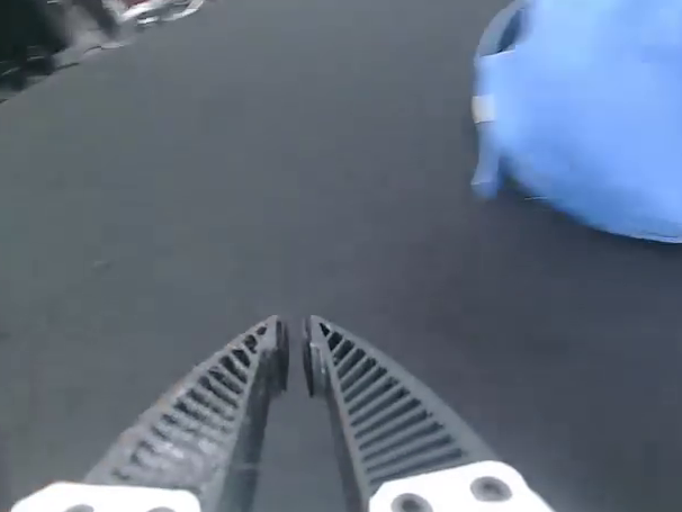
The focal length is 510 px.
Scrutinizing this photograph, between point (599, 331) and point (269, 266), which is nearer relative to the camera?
point (599, 331)

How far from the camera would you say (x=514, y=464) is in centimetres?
21.0

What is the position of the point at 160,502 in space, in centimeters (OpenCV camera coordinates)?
(-2.6, 3.6, 7.4)

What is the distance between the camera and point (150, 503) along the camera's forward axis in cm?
7.4

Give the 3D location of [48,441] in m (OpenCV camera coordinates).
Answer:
(-0.136, 0.086, 0.235)

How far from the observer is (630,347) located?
22.4cm

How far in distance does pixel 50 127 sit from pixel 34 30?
3.674 feet

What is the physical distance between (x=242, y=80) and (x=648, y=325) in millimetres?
262

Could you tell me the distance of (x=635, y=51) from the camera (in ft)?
0.60

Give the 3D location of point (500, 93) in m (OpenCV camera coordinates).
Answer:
(0.071, -0.073, 0.232)

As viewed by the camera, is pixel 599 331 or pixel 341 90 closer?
pixel 599 331

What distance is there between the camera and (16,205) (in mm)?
302

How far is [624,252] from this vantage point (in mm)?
243

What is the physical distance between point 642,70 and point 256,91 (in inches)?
8.35

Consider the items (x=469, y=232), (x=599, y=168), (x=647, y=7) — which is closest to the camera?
(x=647, y=7)

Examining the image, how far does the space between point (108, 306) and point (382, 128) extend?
0.583 ft

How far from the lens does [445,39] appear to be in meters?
0.32

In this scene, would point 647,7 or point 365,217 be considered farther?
point 365,217

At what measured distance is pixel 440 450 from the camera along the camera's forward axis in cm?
8.8

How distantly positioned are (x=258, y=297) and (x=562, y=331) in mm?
143

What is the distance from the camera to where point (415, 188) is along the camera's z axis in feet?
0.90

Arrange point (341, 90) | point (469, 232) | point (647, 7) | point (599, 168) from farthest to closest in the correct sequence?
point (341, 90) > point (469, 232) > point (599, 168) > point (647, 7)

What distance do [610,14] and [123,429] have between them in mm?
262
